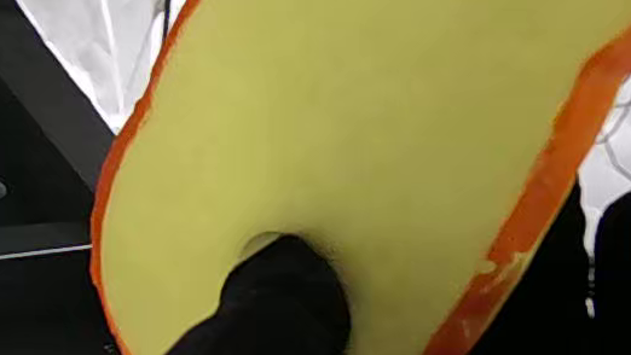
<question>From this vantage point, how far off is point (226,280) (cm)?</question>
<answer>roughly 11.6 cm</answer>
<question>nearer the camera? point (61,5) or point (47,77)</question>
<answer>point (61,5)</answer>
<question>Can you tell how far point (308,237) is from the camera (cm)?</question>
<answer>roughly 11.3 cm</answer>
<question>Please tell me the depth of point (213,280) as seen from the camera. [cm]</question>
<answer>roughly 12.4 cm</answer>
<question>Tell me how far into the scene point (128,44) sits, measured from the camera. [cm]</question>
<answer>roughly 164.6 cm</answer>
<question>If you stretched a string from point (166,178) straight to point (128,44), how long would it be (cm)?</question>
<answer>roughly 159.2 cm</answer>
<question>the depth at point (166,178) (cm)?</question>
<answer>roughly 13.7 cm</answer>
